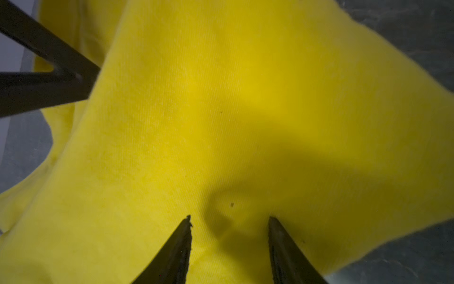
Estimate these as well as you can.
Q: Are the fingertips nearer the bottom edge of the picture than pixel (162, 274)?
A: no
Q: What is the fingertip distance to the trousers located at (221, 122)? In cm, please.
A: approx. 6.0 centimetres
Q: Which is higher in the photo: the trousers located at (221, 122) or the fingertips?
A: the trousers located at (221, 122)
